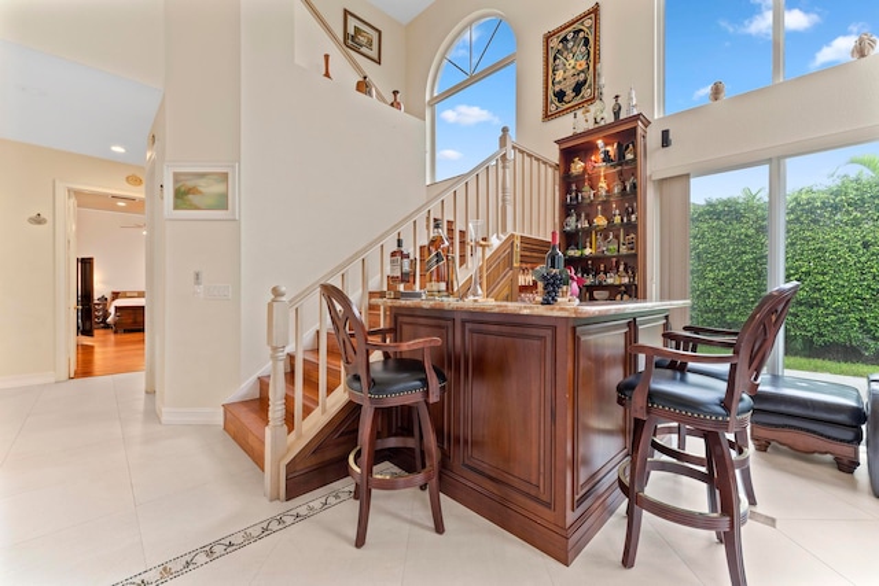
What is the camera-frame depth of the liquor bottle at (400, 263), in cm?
233.7
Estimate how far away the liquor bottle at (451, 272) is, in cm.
232.8
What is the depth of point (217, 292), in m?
3.148
